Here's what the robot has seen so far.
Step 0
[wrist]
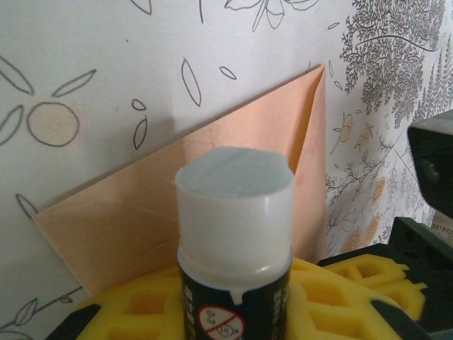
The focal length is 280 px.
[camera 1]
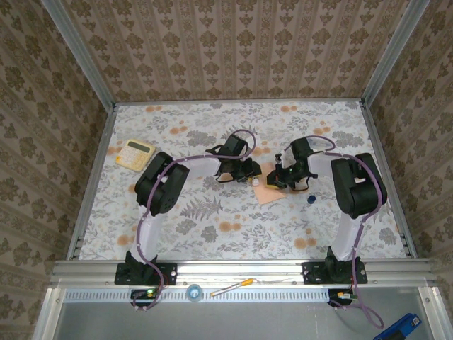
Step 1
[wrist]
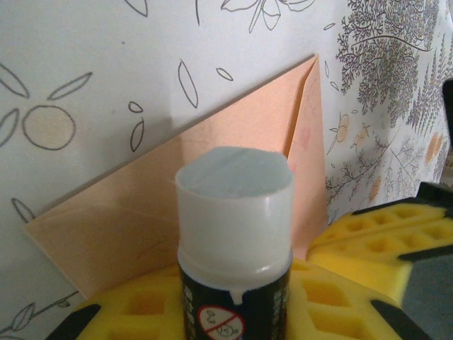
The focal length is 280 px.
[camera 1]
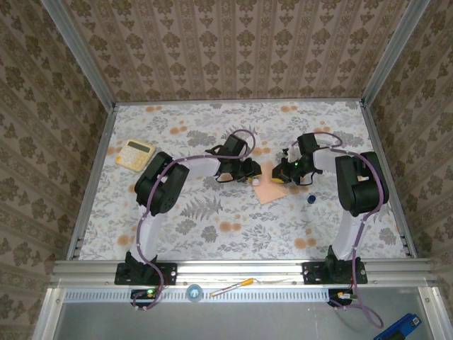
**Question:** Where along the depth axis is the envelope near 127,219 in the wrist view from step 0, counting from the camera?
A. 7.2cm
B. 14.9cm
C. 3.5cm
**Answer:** A.

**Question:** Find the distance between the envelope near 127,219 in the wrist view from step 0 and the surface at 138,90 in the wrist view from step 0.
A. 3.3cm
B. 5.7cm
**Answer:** A.

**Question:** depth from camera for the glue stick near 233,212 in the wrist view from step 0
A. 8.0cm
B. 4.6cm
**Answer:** B.

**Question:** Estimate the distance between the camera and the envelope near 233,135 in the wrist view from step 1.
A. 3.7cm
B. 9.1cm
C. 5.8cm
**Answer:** B.

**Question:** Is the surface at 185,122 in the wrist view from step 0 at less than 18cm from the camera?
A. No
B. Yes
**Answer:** B.

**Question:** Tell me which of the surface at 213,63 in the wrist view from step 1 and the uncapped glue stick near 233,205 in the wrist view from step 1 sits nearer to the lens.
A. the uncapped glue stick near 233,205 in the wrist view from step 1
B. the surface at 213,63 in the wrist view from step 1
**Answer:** A.

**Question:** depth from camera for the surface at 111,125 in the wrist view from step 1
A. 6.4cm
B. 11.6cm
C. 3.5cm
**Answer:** A.

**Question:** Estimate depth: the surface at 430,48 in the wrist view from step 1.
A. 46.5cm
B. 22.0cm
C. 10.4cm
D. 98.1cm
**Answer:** B.

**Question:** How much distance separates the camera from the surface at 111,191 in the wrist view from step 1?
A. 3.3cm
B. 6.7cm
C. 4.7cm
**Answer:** B.

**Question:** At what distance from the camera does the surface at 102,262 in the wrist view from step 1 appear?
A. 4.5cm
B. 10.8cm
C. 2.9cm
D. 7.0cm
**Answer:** D.

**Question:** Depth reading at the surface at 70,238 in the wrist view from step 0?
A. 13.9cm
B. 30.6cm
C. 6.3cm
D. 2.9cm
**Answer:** C.

